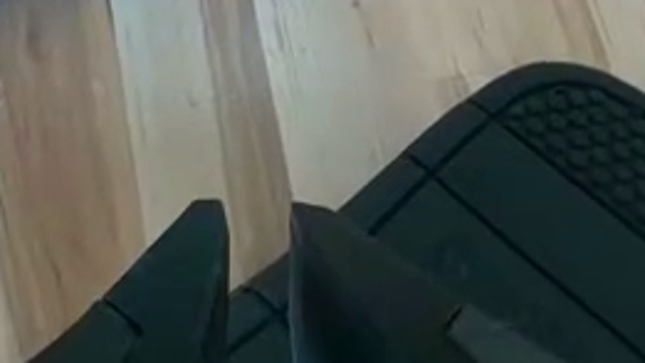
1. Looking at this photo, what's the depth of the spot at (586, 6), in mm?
Around 250 mm.
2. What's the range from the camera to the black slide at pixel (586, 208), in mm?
Around 199 mm.
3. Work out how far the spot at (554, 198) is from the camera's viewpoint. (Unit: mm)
Around 199 mm.
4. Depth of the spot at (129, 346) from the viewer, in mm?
Around 65 mm.
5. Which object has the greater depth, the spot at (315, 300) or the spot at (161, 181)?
The spot at (161, 181).
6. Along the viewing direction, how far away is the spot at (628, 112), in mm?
Around 216 mm.
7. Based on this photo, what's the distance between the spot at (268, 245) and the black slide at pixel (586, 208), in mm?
Around 84 mm.
